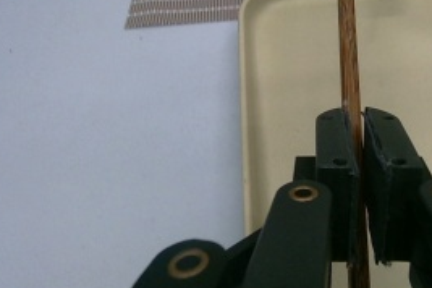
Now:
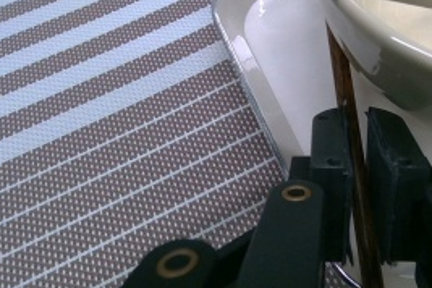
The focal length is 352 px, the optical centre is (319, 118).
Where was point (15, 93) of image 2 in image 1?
out of view
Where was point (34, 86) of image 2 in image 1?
out of view
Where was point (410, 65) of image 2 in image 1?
out of view
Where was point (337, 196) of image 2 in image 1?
on the gripper
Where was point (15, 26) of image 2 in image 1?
out of view
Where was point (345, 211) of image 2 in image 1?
on the gripper
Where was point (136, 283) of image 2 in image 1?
on the gripper
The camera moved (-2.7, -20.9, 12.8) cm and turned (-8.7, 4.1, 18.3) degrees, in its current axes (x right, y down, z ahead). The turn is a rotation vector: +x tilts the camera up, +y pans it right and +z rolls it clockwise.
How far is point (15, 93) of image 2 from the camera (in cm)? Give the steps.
Match in image 1: out of view, so can't triangulate
Depth by eye ≈ 15.2 cm
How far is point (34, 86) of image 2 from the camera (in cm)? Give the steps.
Match in image 1: out of view, so can't triangulate
Depth by eye ≈ 15.3 cm
